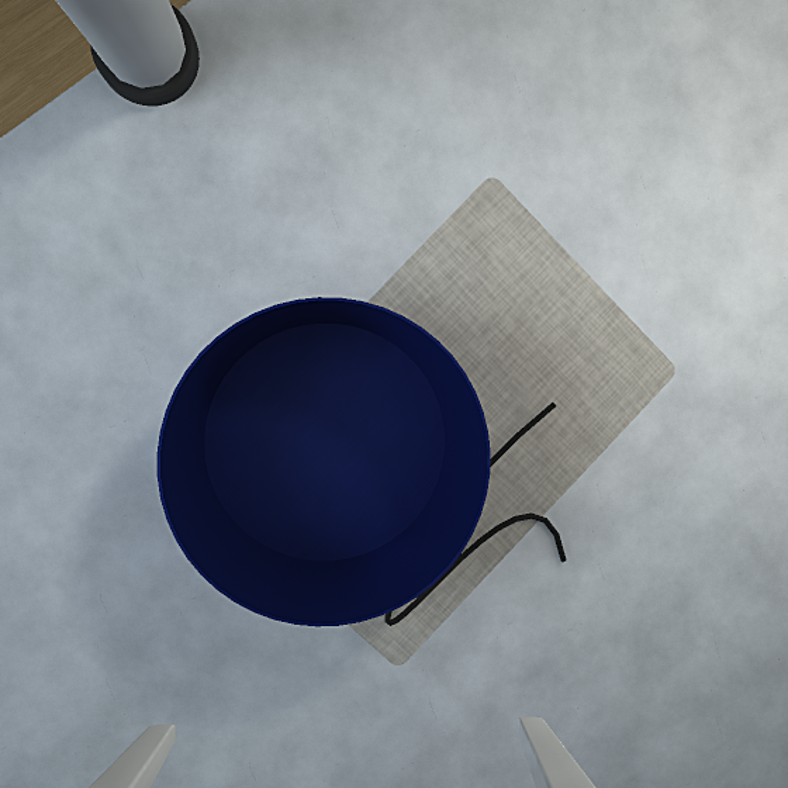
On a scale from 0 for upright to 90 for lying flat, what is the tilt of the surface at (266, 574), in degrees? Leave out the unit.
6
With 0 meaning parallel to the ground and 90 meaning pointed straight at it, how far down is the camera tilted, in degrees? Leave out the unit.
83
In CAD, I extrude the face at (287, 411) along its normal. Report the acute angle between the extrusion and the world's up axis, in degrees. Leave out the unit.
0
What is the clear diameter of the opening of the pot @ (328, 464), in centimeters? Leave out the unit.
25.2
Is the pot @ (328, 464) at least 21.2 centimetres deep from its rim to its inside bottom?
No.
